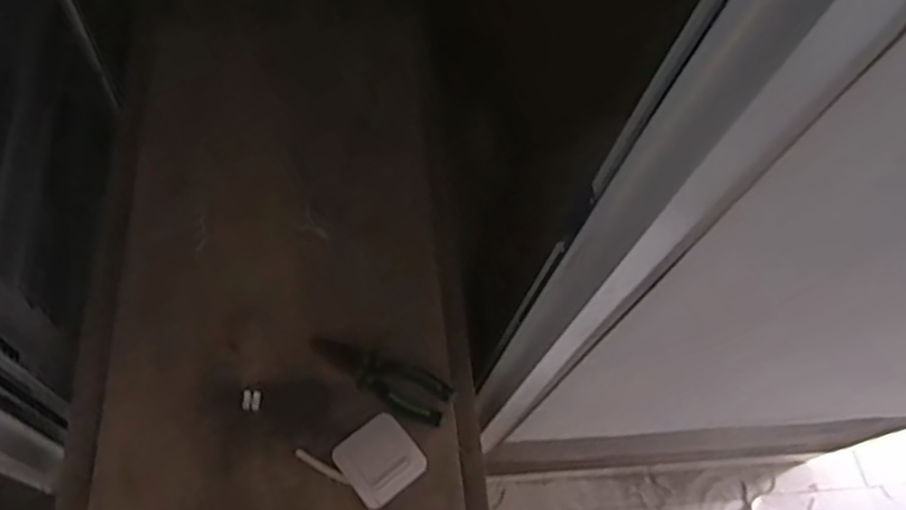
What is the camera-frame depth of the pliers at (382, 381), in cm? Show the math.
Edge pixels: (311, 345), (451, 400)
Actual size across the view ≈ 16.9 cm
Size in pixels = √((451 - 311)² + (400 - 345)²) = 150 px
Focal length ≈ 650 px
Depth = focal length × actual size / size in pixels = 650 × 16.9 / 150 = 73.2 cm
